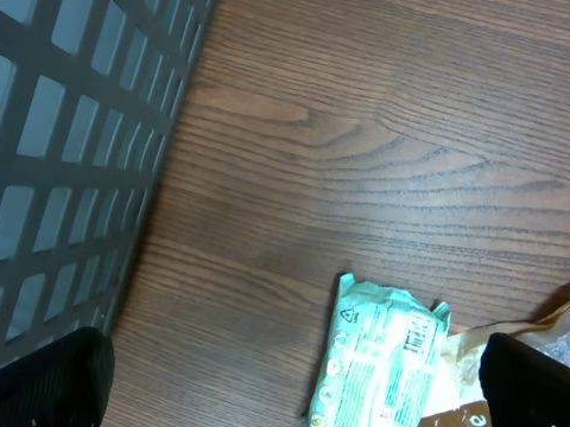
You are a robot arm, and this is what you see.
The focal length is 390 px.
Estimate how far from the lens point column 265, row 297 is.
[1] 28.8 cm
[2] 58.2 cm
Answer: 1
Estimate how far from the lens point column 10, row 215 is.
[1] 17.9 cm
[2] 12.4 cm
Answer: 2
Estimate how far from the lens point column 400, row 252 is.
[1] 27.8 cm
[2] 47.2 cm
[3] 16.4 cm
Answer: 1
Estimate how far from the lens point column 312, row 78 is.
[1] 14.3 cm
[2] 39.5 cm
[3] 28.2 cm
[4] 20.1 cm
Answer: 3
